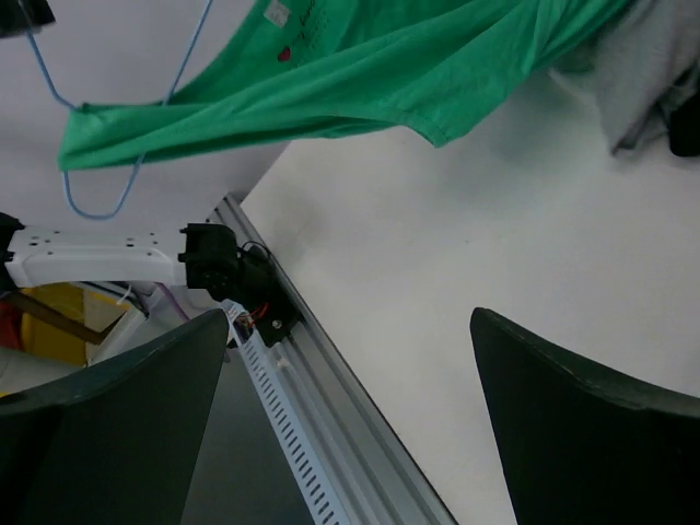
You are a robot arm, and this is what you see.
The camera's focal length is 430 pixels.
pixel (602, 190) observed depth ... 16.3 inches.
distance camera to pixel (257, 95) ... 11.9 inches.
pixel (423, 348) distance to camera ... 18.2 inches.
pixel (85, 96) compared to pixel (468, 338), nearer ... Pixel (468, 338).
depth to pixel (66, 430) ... 2.7 inches.
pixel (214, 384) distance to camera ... 5.4 inches.
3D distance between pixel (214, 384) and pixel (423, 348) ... 13.7 inches.
